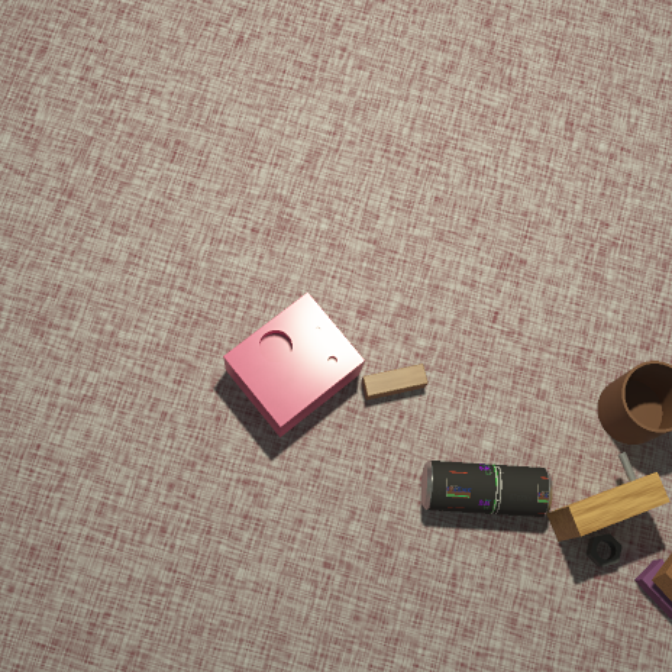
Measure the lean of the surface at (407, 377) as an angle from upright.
90°.
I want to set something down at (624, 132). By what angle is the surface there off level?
0°.
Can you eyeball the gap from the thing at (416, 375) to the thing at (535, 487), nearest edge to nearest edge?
8.3 cm.
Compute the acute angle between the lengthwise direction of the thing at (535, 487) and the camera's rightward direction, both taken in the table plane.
3°.
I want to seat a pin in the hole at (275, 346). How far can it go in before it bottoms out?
1.2 cm.
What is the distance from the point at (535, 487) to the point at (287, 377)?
28.5 cm.
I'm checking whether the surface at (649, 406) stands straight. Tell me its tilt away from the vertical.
90°.
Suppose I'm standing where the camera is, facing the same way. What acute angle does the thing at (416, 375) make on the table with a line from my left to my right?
13°.
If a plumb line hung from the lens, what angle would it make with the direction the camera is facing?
15°.
